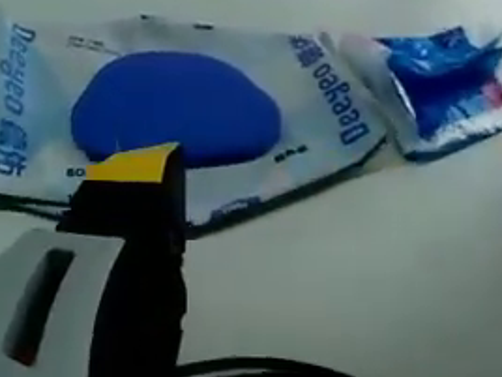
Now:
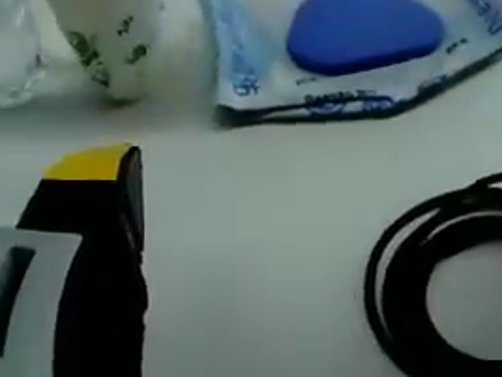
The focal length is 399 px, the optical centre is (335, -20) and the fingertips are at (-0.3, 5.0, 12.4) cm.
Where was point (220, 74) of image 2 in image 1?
out of view
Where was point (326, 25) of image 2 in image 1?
[127, 100]
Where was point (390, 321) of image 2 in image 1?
out of view
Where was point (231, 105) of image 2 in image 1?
out of view
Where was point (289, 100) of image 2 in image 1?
[50, 194]
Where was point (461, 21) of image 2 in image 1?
[307, 120]
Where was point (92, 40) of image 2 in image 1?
out of view
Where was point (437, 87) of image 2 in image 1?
[242, 213]
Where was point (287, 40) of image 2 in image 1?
[73, 112]
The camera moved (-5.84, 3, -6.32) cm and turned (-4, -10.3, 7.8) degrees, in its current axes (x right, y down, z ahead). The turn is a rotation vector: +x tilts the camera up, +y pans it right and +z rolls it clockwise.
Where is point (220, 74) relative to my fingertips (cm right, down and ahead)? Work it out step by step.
In image 1: out of view, so can't triangulate
Depth by eye ≈ 20.4 cm
Right of the camera ≈ -6.2 cm
Down from the camera ≈ 5.0 cm
Offset = (right, down, depth) - fingertips = (-6.2, 5.0, 20.4) - (-0.3, 5.0, 12.4) = (-5.9, 0.0, 8.0) cm
If I closed now, would that point be between the fingertips? no
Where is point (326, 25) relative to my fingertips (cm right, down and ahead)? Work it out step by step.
In image 1: (127, 100)
Lens distortion: too large to triangulate
Depth by eye ≈ 25.7 cm
Right of the camera = (x - centre x) * depth / focal length = (326 - 335) * 25.7 / 399 = -0.6 cm
Down from the camera = (y - centre y) * depth / focal length = (25 - (-20)) * 25.7 / 399 = 2.9 cm
Offset = (right, down, depth) - fingertips = (-0.6, 2.9, 25.7) - (-0.3, 5.0, 12.4) = (-0.3, -2.1, 13.3) cm
If I closed now, would that point be between the fingertips? no
